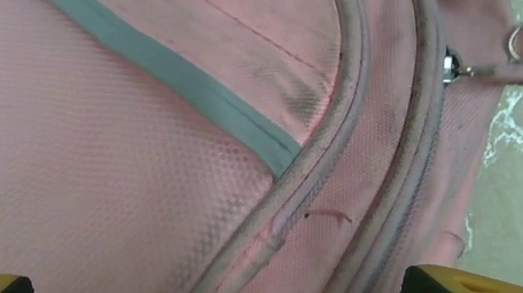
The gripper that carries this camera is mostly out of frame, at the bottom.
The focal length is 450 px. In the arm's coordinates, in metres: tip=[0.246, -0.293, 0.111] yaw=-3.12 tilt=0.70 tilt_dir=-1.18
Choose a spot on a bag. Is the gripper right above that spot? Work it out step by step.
Bag: pixel (78, 141)
Going straight down, the gripper lands at: (222, 283)
Offset right in the image ≈ -0.042 m
Offset up in the image ≈ 0.034 m
Image right, in the arm's axes = (cos(yaw), sin(yaw)) = (cos(-3.12), sin(-3.12)) = (-1.000, -0.022)
Image up, in the arm's axes = (-sin(yaw), cos(yaw)) = (0.022, -1.000)
Move = offset right × image right + offset up × image up = -0.042 × (-1.000, -0.022) + 0.034 × (0.022, -1.000) = (0.043, -0.033) m
Target = tip + move = (0.246, -0.293) + (0.043, -0.033) = (0.289, -0.326) m
Length of the move = √(0.043² + (-0.033)²) = 0.054 m
Lined up (within 0.02 m)? 0.054 ≥ 0.02, so no
